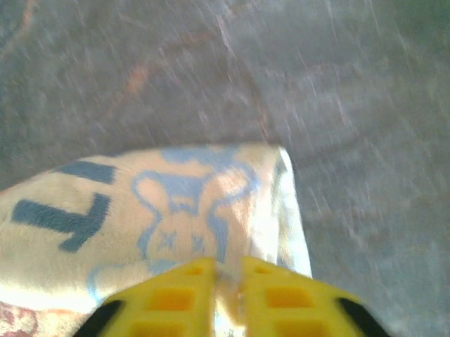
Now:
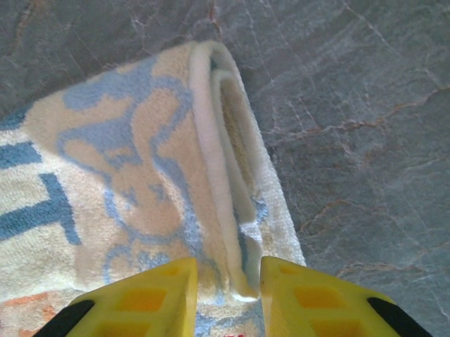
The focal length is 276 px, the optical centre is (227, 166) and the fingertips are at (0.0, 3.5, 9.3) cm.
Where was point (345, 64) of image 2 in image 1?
[353, 168]
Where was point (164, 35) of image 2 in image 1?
[224, 129]
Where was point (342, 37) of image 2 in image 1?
[351, 149]
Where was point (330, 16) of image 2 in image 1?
[344, 134]
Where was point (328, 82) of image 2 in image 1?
[340, 179]
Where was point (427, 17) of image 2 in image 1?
[410, 147]
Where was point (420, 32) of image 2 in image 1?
[406, 155]
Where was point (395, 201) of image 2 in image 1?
[386, 274]
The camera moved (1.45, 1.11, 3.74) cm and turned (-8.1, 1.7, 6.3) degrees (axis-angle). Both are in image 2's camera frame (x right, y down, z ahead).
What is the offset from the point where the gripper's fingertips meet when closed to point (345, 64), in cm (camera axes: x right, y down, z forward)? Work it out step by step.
Same point in image 1: (353, 168)
Lens distortion: small
With the camera's turn undone = (353, 168) rotated by (8.1, -1.7, -6.3) degrees = (342, 116)
Disparity in y = 116 - 64 = 52 px
Pixels from centre = 116 - 166 = -50 px
Depth = (focal length * move down - pixels from centre * move ahead) / disparity = (276 * 1.11 - (-50) * 3.74) / 52 = (306.36 - (-187)) / 52 = 493.36 / 52 = 9.5 cm
Right of the camera = (x - centre x) * depth / focal length = (345 - 227) * 9.5 / 276 = 4.1 cm
Down from the camera = (y - centre y) * depth / focal length = (64 - 166) * 9.5 / 276 = -3.5 cm
Offset = (right, down, depth) - fingertips = (4.1, -3.5, 9.5) - (0.0, 3.5, 9.3) = (4.1, -7.0, 0.2) cm
Would closing now pinch that exact spot? no
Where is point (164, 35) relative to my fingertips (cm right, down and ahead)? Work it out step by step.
Same point in image 1: (224, 129)
Lens distortion: small
With the camera's turn undone = (224, 129) rotated by (8.1, -1.7, -6.3) degrees = (209, 89)
Disparity in y = 89 - 35 = 54 px
Pixels from centre = 89 - 166 = -77 px
Depth = (focal length * move down - pixels from centre * move ahead) / disparity = (276 * 1.11 - (-77) * 3.74) / 54 = (306.36 - (-287.98)) / 54 = 594.34 / 54 = 11.0 cm
Right of the camera = (x - centre x) * depth / focal length = (164 - 227) * 11.0 / 276 = -2.5 cm
Down from the camera = (y - centre y) * depth / focal length = (35 - 166) * 11.0 / 276 = -5.2 cm
Offset = (right, down, depth) - fingertips = (-2.5, -5.2, 11.0) - (0.0, 3.5, 9.3) = (-2.5, -8.7, 1.7) cm
Would closing now pinch that exact spot? no
